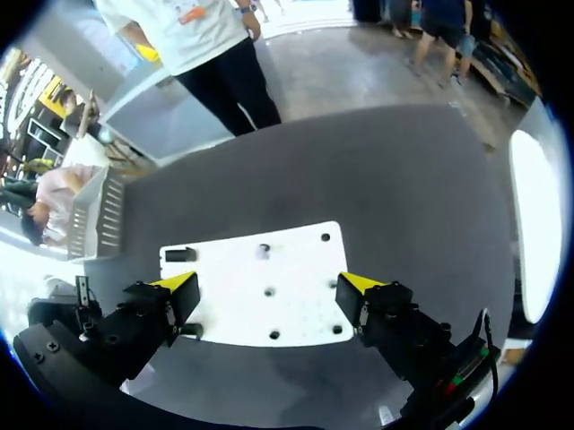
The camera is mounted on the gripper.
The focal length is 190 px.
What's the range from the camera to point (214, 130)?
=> 135.0 cm.
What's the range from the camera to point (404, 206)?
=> 22.0 cm.
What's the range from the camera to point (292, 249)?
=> 24.0 cm.
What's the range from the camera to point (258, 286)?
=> 23.6 cm.
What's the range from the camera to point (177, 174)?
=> 34.7 cm.
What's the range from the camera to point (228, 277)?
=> 25.0 cm.
